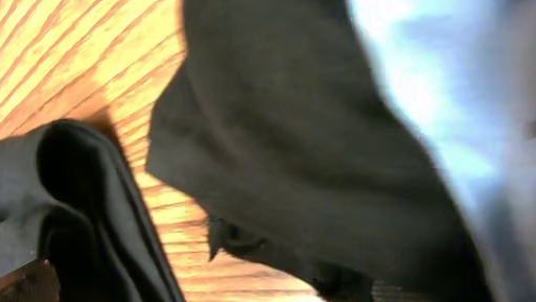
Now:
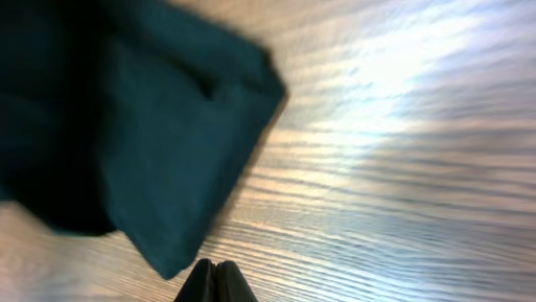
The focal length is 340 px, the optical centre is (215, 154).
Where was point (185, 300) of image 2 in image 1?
on the gripper
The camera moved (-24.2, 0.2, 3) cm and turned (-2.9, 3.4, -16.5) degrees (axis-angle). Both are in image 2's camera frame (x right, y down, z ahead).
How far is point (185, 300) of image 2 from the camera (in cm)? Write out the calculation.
In image 1: it moves with the camera, so can't triangulate
Depth ≈ 6.8 cm
